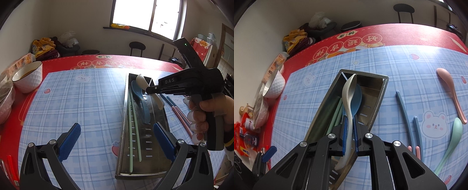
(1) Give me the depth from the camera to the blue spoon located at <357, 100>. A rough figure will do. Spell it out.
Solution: One hundred sixty-three millimetres.
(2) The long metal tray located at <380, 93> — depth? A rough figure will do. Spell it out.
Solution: One hundred twenty-five millimetres.
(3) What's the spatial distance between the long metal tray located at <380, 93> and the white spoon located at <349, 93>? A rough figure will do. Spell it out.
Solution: Forty-five millimetres.
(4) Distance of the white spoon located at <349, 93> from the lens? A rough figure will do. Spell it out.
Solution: One hundred twenty-nine millimetres.
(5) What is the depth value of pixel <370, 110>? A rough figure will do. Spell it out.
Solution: One hundred fifty-nine millimetres.
